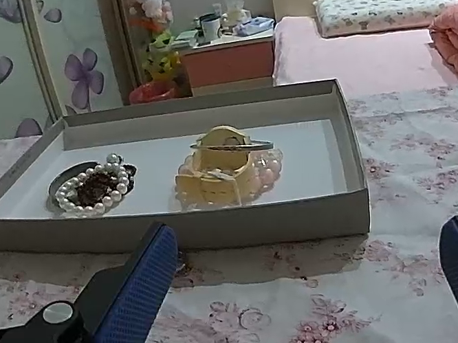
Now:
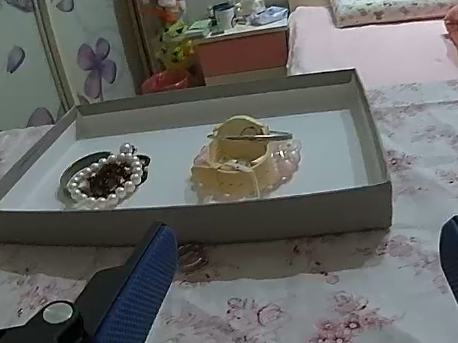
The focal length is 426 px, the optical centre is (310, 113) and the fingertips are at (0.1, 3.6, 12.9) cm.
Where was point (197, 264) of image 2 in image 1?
[180, 270]
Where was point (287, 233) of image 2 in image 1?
[267, 239]
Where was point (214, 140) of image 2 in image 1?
[197, 150]
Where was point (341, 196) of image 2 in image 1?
[320, 203]
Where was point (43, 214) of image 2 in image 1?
[32, 222]
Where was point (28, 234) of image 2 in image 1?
[17, 242]
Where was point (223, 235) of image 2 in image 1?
[206, 242]
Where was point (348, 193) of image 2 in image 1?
[327, 200]
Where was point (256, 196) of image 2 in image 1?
[238, 204]
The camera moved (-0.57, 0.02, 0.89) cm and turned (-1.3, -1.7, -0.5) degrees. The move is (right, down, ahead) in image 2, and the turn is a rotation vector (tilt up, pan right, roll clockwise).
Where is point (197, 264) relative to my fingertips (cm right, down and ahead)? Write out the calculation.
In image 1: (180, 270)
Lens distortion: too large to triangulate
Estimated depth ≈ 24.8 cm
Right of the camera ≈ -7.1 cm
Down from the camera ≈ 9.4 cm
Offset = (right, down, depth) - fingertips = (-7.1, 9.4, 24.8) - (0.1, 3.6, 12.9) = (-7.2, 5.8, 11.9) cm
Between the fingers? no
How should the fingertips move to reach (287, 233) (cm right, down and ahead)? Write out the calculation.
In image 1: (267, 239)
Lens distortion: small
Corrected for the turn = (267, 239) rotated by (1.3, 1.7, 0.5) degrees = (279, 228)
Parallax in x = 279 - 287 = -8 px, too small to triangulate
Estimated depth ≈ 25.8 cm
Right of the camera = (x - centre x) · depth / focal length = (287 - 310) · 25.8 / 426 = -1.4 cm
Down from the camera = (y - centre y) · depth / focal length = (233 - 113) · 25.8 / 426 = 7.3 cm
Offset = (right, down, depth) - fingertips = (-1.4, 7.3, 25.8) - (0.1, 3.6, 12.9) = (-1.5, 3.7, 12.9) cm
Between the fingers? no
